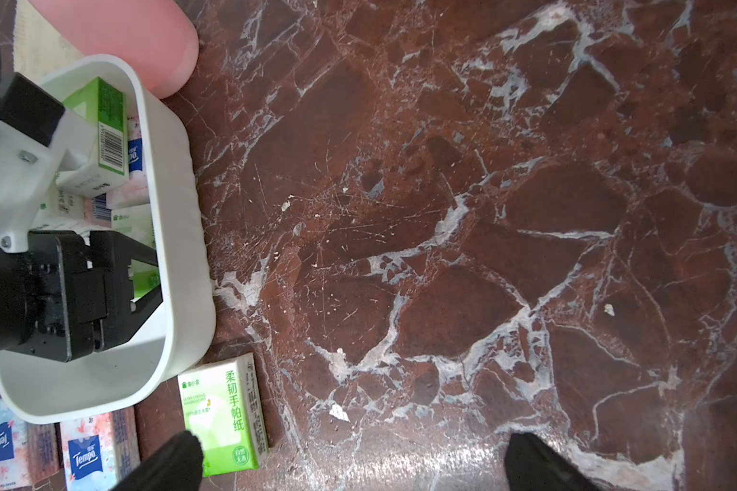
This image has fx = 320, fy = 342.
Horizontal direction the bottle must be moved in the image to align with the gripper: right.
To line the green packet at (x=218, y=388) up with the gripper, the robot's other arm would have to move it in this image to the right.
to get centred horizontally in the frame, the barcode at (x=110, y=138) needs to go right.
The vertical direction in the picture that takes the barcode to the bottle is up.
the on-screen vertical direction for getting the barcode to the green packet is down
